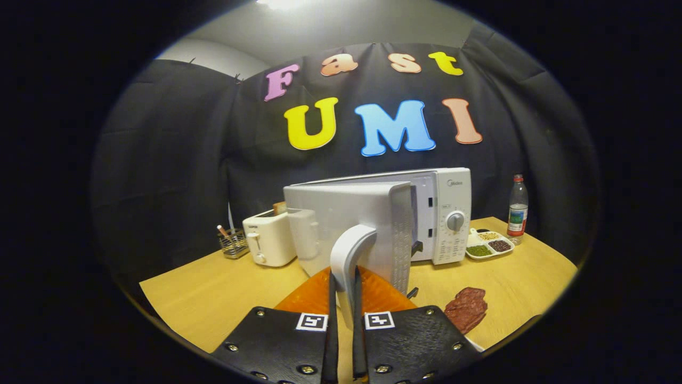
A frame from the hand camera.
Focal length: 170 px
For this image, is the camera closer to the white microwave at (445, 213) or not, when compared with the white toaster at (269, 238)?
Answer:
Yes.
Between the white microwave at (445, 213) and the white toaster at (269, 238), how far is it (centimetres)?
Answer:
41.3cm.
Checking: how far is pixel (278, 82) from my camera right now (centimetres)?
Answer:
84.2cm.
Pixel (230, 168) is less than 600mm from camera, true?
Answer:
No.
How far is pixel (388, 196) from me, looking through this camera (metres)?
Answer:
0.119m.
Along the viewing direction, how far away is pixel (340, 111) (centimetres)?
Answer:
76.3cm.
